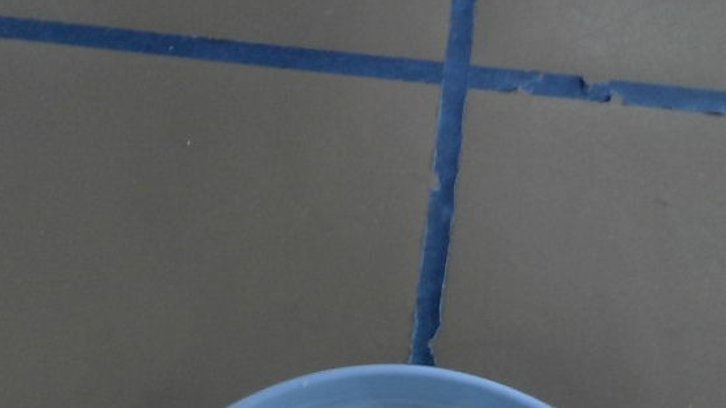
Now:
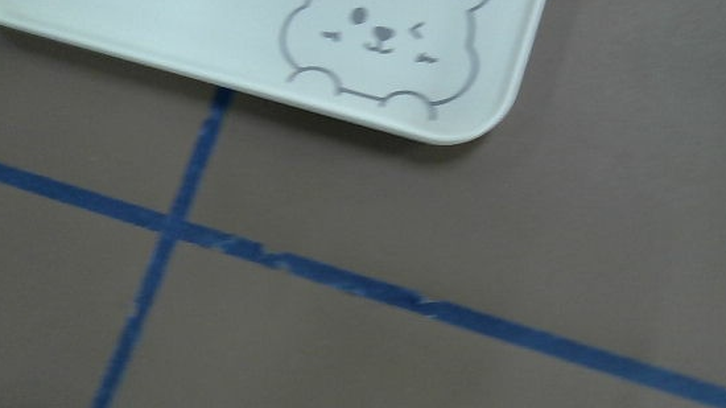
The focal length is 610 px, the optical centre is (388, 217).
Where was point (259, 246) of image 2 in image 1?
[576, 79]
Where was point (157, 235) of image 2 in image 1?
[440, 88]
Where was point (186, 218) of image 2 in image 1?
[472, 62]
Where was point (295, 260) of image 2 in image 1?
[628, 88]
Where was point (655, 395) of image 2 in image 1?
out of view
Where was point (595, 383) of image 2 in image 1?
out of view
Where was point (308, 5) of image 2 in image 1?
out of view
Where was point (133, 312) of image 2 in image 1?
[435, 185]
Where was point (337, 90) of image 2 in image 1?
out of view
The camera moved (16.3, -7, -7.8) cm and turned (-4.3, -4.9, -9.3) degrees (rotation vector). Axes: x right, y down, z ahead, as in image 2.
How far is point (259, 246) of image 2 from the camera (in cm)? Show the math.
Same point in image 1: (576, 79)
Lens distortion: small
Without the rotation = (576, 79) rotated by (4.3, 4.9, 9.3) degrees = (664, 63)
Shift in x = 664 - 259 = 405 px
Pixels from centre = 664 - 388 = 276 px
Depth = (focal length * move right - pixels from centre * move ahead) / shift = (610 * 16.3 - 276 * (-7.8)) / 405 = (9943 - (-2152.8)) / 405 = 12095.8 / 405 = 29.9 cm
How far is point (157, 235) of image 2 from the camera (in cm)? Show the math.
Same point in image 1: (440, 88)
Lens distortion: small
Without the rotation = (440, 88) rotated by (4.3, 4.9, 9.3) degrees = (519, 52)
Shift in x = 519 - 157 = 362 px
Pixels from centre = 519 - 388 = 131 px
Depth = (focal length * move right - pixels from centre * move ahead) / shift = (610 * 16.3 - 131 * (-7.8)) / 362 = (9943 - (-1021.8)) / 362 = 10964.8 / 362 = 30.3 cm
